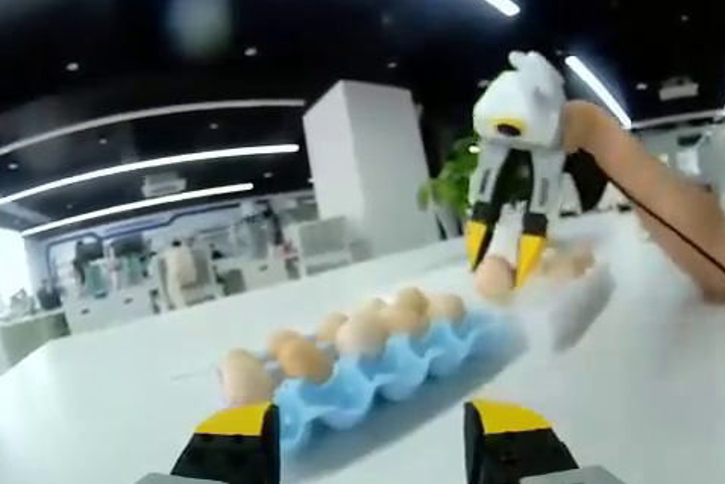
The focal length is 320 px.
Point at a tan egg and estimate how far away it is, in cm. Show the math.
Pixel: (302, 360)
Edge pixels: (281, 354), (332, 365)
Apparent span = √((332 - 281)² + (365 - 354)²) = 52 px
Actual span ≈ 3.9 cm
Distance = focal length × actual span / apparent span = 320 × 3.9 / 52 = 24.0 cm
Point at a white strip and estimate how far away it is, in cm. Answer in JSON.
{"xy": [246, 185], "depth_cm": 473.6}
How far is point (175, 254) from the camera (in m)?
1.90
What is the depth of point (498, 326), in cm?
26.9
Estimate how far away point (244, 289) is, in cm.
250.4
